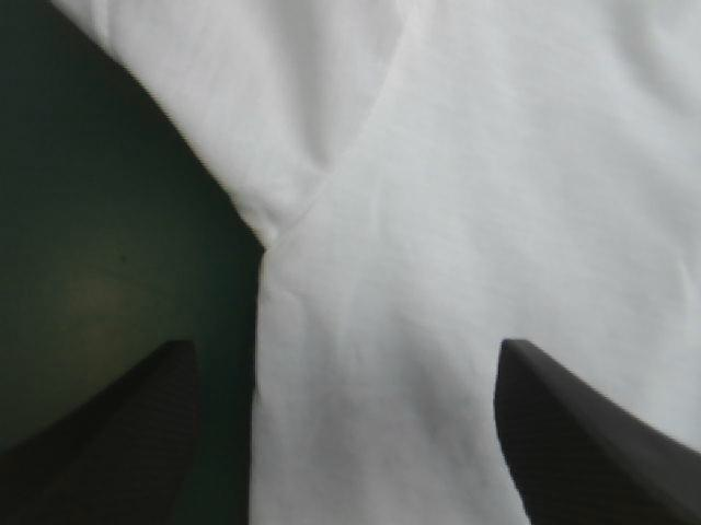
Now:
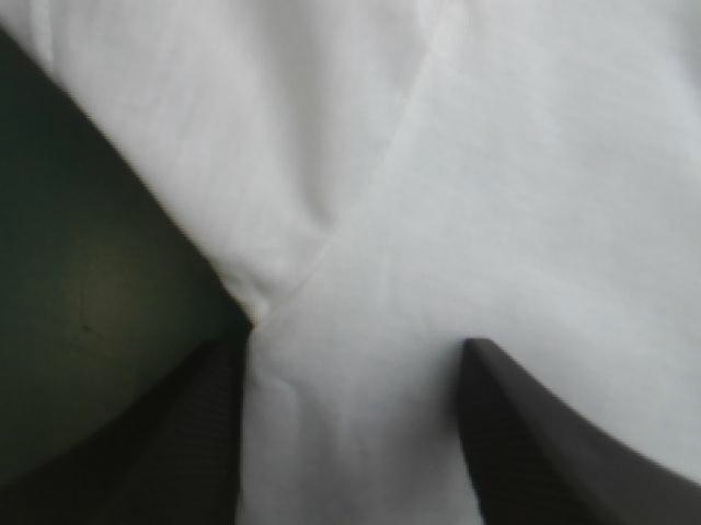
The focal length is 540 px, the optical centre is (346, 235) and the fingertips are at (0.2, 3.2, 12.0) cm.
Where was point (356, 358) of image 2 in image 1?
[352, 277]
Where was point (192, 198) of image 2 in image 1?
[217, 142]
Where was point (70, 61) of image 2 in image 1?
[124, 37]
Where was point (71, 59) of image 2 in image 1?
[125, 35]
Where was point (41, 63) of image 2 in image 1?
[98, 39]
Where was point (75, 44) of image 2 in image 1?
[127, 24]
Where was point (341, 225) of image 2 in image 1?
[337, 166]
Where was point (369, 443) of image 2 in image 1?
[364, 350]
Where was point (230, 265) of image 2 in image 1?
[247, 197]
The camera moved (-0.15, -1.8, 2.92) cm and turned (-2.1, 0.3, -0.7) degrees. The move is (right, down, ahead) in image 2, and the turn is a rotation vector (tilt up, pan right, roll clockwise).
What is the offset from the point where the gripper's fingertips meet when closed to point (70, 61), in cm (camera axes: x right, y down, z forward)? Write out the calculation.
Same point in image 1: (124, 37)
Lens distortion: small
Without the rotation = (124, 37) rotated by (2.1, -0.3, 0.7) degrees = (120, 11)
Parallax in x = 120 − 70 = 50 px
Pixels from centre = 120 − 346 = -226 px
Depth = (focal length × move right − pixels from centre × move ahead) / parallax = (540 × (-0.15) − (-226) × 2.92) / 50 = (-81 − (-659.92)) / 50 = 578.92 / 50 = 11.6 cm
Right of the camera = (x − centre x) × depth / focal length = (70 − 346) × 11.6 / 540 = -5.9 cm
Down from the camera = (y − centre y) × depth / focal length = (61 − 235) × 11.6 / 540 = -3.7 cm
Offset = (right, down, depth) − fingertips = (-5.9, -3.7, 11.6) − (0.2, 3.2, 12.0) = (-6.1, -6.9, -0.4) cm
Would closing now pinch that exact spot? no
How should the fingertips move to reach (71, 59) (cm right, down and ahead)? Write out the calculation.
Same point in image 1: (125, 35)
Lens distortion: small
Without the rotation = (125, 35) rotated by (2.1, -0.3, 0.7) degrees = (121, 9)
Parallax in x = 121 − 71 = 50 px
Pixels from centre = 121 − 346 = -225 px
Depth = (focal length × move right − pixels from centre × move ahead) / parallax = (540 × (-0.15) − (-225) × 2.92) / 50 = (-81 − (-657)) / 50 = 576 / 50 = 11.5 cm
Right of the camera = (x − centre x) × depth / focal length = (71 − 346) × 11.5 / 540 = -5.9 cm
Down from the camera = (y − centre y) × depth / focal length = (59 − 235) × 11.5 / 540 = -3.7 cm
Offset = (right, down, depth) − fingertips = (-5.9, -3.7, 11.5) − (0.2, 3.2, 12.0) = (-6.1, -6.9, -0.5) cm
Would closing now pinch that exact spot? no
